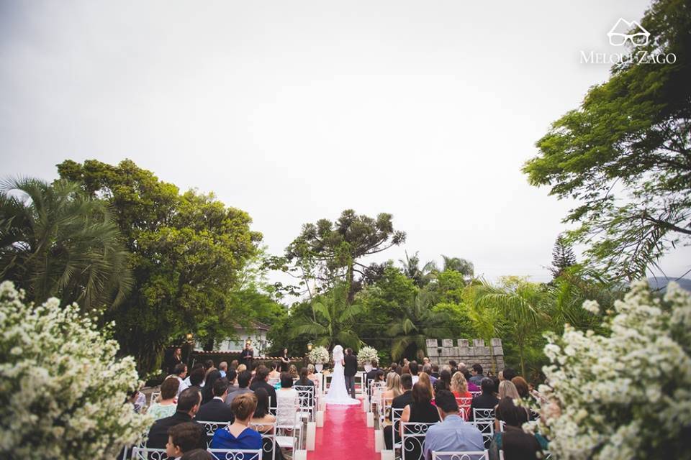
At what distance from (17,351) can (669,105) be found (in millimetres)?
11874

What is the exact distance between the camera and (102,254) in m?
8.92

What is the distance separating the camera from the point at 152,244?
12.4 m

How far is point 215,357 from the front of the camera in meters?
18.0

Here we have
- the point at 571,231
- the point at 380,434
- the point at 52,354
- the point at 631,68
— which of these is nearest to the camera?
the point at 52,354

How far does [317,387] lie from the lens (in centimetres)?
868

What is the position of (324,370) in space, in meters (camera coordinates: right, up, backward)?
(-0.83, -5.68, -12.84)

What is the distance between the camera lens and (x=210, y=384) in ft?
19.7

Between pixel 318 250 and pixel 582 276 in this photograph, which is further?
pixel 318 250

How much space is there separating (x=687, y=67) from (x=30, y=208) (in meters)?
15.8

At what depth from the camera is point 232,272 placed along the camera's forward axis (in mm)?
13969

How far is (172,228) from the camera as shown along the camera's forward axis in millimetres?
12812

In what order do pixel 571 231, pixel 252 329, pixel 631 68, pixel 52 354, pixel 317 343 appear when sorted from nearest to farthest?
pixel 52 354, pixel 631 68, pixel 571 231, pixel 317 343, pixel 252 329

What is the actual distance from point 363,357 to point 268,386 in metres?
8.02

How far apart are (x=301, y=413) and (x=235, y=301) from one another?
15344 mm

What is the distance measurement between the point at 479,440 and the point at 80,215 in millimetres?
10316

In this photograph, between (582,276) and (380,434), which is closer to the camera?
(380,434)

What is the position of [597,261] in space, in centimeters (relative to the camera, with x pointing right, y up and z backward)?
(684, -87, -866)

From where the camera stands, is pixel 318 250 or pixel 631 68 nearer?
pixel 631 68

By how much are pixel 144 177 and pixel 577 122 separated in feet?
50.0

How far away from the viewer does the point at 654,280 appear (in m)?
7.60

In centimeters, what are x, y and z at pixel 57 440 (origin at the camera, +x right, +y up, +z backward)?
(-138, -101, -153)

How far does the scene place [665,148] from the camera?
26.7 ft
